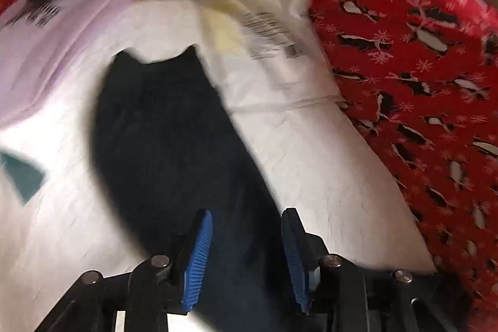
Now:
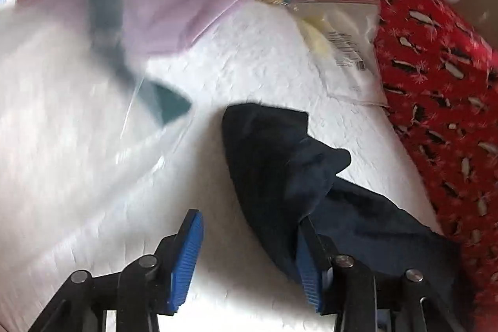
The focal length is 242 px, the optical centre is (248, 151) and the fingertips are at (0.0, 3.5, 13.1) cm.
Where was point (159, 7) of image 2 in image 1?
[27, 55]
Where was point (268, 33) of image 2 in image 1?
[148, 42]
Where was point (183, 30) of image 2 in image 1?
[36, 80]
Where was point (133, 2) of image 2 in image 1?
[7, 57]
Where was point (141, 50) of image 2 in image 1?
[5, 121]
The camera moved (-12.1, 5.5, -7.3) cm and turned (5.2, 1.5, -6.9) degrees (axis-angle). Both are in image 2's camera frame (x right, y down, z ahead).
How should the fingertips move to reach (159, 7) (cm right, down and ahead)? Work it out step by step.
Same point in image 1: (27, 55)
Lens distortion: too large to triangulate
Depth ~ 23.3 cm
Right of the camera ~ -10.5 cm
Down from the camera ~ -16.9 cm
Offset = (right, down, depth) - fingertips = (-10.5, -16.9, 23.3) - (0.0, 3.5, 13.1) = (-10.5, -20.4, 10.2) cm
Would the fingertips close on that exact spot? no
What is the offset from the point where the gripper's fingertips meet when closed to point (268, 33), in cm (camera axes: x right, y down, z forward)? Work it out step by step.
Same point in image 1: (148, 42)
Lens distortion: too large to triangulate
Depth ~ 30.3 cm
Right of the camera ~ 2.7 cm
Down from the camera ~ -16.2 cm
Offset = (right, down, depth) - fingertips = (2.7, -16.2, 30.3) - (0.0, 3.5, 13.1) = (2.7, -19.7, 17.2) cm
Would the fingertips close on that exact spot? no
